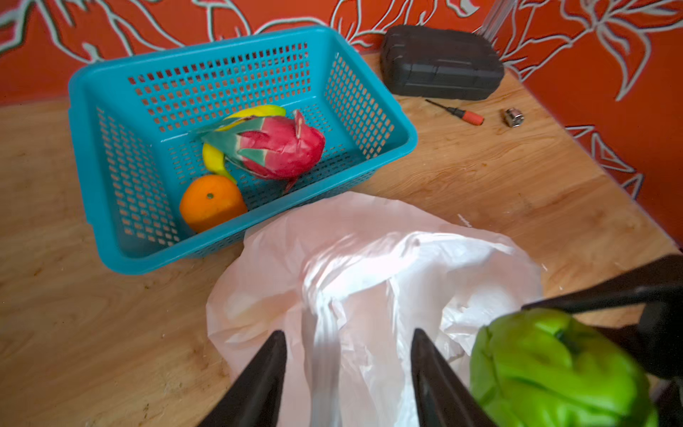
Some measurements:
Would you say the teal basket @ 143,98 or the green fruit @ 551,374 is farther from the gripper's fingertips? The teal basket
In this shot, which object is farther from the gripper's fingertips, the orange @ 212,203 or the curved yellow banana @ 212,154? The curved yellow banana
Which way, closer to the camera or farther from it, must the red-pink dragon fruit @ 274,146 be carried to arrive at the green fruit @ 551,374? Closer
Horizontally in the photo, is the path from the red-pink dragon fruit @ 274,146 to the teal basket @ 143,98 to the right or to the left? Left
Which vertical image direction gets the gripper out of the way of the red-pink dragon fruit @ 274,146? Down
